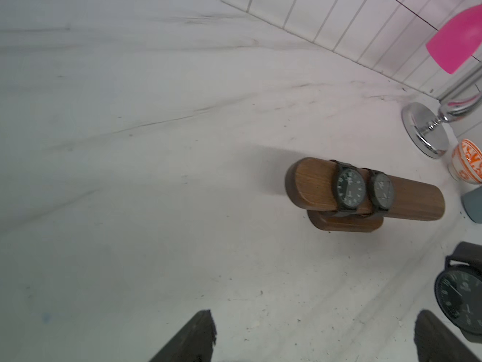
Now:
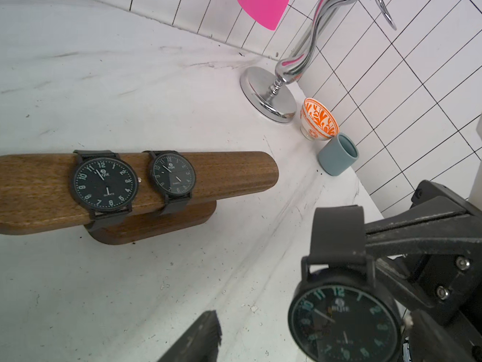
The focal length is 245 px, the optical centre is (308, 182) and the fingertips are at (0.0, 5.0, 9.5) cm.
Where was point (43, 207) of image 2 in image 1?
[320, 195]
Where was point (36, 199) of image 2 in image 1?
[317, 188]
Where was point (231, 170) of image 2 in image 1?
[413, 196]
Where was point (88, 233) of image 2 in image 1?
[306, 215]
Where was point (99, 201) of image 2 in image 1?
[345, 199]
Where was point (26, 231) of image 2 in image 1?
[308, 207]
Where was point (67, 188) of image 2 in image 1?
[331, 186]
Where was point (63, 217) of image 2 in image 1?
[327, 204]
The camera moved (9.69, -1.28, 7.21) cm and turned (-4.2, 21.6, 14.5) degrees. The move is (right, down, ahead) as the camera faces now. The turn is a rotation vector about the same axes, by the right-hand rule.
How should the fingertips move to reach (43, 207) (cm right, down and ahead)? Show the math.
In image 1: (320, 195)
Lens distortion: small
With the camera's turn undone = (320, 195) rotated by (4.2, -21.6, -14.5) degrees = (226, 186)
Disparity in x = 226 - 43 = 183 px
Pixels from centre = 226 - 308 = -82 px
Depth = (focal length * move right - pixels from centre * move ahead) / disparity = (245 * 9.69 - (-82) * 7.21) / 183 = (2374.05 - (-591.22)) / 183 = 2965.27 / 183 = 16.2 cm
Right of the camera ~ -17.7 cm
Down from the camera ~ 1.5 cm
From the fingertips = (right, down, depth) - fingertips = (-17.7, 1.5, 16.2) - (0.0, 5.0, 9.5) = (-17.7, -3.5, 6.7) cm
Would the fingertips close on that exact spot? no
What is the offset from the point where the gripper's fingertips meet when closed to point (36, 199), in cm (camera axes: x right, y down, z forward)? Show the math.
In image 1: (317, 188)
Lens distortion: small
With the camera's turn undone = (317, 188) rotated by (4.2, -21.6, -14.5) degrees = (221, 179)
Disparity in x = 221 - 36 = 185 px
Pixels from centre = 221 - 308 = -87 px
Depth = (focal length * move right - pixels from centre * move ahead) / disparity = (245 * 9.69 - (-87) * 7.21) / 185 = (2374.05 - (-627.27)) / 185 = 3001.32 / 185 = 16.2 cm
Right of the camera ~ -18.1 cm
Down from the camera ~ 1.0 cm
From the fingertips = (right, down, depth) - fingertips = (-18.1, 1.0, 16.2) - (0.0, 5.0, 9.5) = (-18.1, -4.0, 6.7) cm
Would the fingertips close on that exact spot? no
